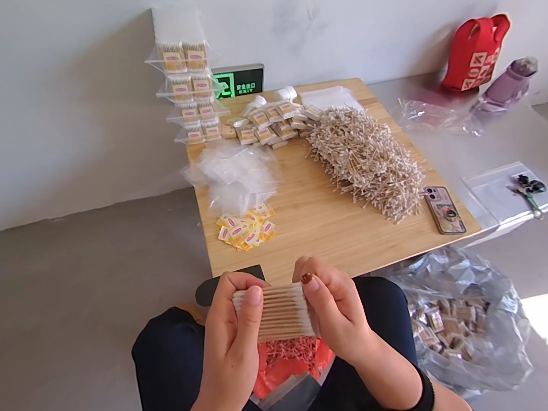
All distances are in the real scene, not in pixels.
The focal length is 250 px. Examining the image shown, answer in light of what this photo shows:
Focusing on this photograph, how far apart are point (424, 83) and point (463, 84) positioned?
0.665ft

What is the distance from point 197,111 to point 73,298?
3.158 feet

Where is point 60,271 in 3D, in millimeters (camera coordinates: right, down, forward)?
(-893, 278, 1026)

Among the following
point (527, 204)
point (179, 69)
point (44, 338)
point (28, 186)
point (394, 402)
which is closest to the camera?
point (394, 402)

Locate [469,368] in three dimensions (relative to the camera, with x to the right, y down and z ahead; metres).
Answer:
(0.662, 0.550, 0.829)

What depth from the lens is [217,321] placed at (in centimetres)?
23.4

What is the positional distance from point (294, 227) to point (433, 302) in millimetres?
767

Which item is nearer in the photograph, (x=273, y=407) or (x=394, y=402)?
(x=394, y=402)

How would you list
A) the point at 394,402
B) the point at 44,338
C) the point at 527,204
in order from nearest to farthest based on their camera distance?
1. the point at 394,402
2. the point at 527,204
3. the point at 44,338

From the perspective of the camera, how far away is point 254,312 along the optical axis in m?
0.231

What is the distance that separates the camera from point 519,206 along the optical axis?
0.846 metres

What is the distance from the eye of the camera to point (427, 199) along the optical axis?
2.427ft

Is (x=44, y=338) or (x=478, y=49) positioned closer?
(x=44, y=338)

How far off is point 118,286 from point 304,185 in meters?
0.846

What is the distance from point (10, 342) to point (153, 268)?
50.7 cm

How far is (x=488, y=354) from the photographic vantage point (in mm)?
927

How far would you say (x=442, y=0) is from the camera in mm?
965

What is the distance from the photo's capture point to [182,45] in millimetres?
595

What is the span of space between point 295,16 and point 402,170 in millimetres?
633

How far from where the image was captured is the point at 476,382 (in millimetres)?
823

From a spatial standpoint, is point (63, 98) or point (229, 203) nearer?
point (229, 203)

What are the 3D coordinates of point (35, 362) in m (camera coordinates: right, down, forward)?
(-0.883, 0.581, 0.908)

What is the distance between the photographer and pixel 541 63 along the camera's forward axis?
1.821 m
